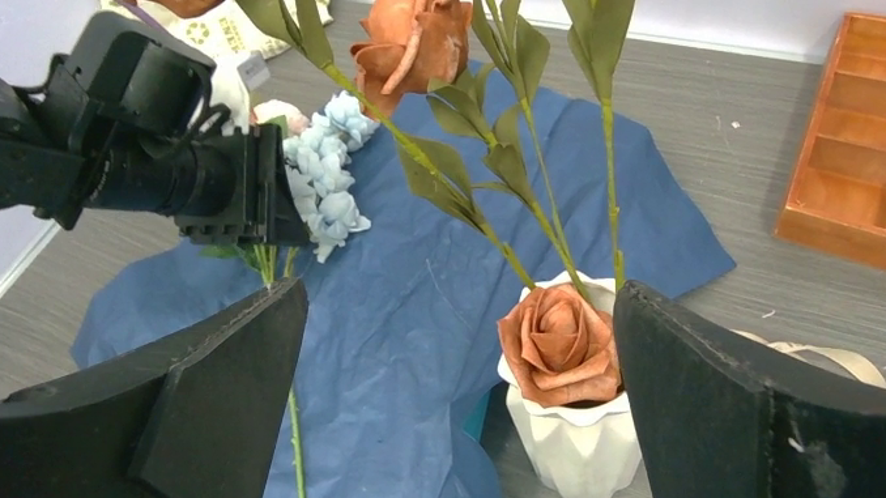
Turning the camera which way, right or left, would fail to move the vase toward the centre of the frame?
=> Left
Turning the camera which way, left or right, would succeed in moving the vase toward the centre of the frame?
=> Right
